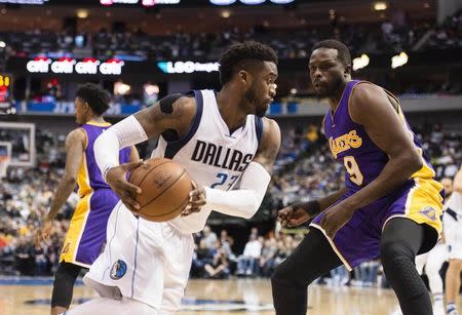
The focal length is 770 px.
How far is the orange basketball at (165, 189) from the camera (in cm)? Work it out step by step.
Edges: (129, 180), (192, 181)
Actual span ≈ 27.6 cm
Span in pixels = √((192 − 129)² + (181 − 180)²) = 63 px
Distance from the camera = focal length × actual span ÷ span in pixels = 770 × 27.6 ÷ 63 = 337.3 cm
